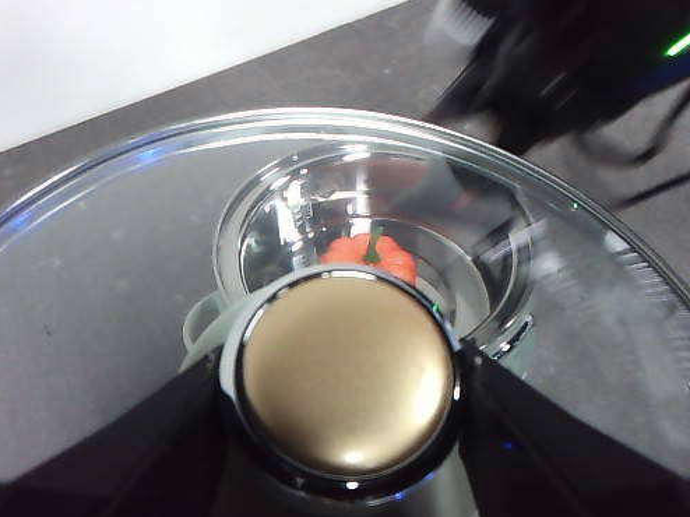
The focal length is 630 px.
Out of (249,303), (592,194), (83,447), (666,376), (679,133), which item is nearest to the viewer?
(83,447)

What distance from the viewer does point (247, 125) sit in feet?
0.659

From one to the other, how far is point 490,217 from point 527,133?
0.142 m

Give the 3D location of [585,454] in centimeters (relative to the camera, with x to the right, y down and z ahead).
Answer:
(3.2, 2.6, 8.6)

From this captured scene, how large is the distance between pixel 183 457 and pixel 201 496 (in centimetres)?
1.3

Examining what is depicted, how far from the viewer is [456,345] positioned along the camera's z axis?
116 millimetres

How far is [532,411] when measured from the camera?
0.099m

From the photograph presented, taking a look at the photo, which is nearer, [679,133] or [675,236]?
[675,236]

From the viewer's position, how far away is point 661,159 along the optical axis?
2.296 feet

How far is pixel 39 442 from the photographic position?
53.5cm

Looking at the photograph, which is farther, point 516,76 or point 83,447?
point 516,76

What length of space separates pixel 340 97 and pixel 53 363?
18.38 inches

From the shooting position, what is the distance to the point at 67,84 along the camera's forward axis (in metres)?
0.753

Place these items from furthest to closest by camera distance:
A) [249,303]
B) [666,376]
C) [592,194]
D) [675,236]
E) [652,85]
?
[592,194]
[675,236]
[652,85]
[666,376]
[249,303]

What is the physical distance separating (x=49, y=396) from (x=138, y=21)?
45.1cm

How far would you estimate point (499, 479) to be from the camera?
0.337 ft

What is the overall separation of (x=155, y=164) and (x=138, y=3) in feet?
2.064

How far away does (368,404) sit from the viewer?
103 millimetres

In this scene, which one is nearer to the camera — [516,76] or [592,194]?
[516,76]

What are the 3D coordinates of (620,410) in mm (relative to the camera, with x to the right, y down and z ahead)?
(83, 45, 193)

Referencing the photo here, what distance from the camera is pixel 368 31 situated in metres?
0.912

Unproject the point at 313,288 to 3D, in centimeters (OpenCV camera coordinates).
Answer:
(-0.6, 0.5, 11.5)

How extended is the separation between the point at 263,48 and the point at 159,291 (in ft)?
1.502
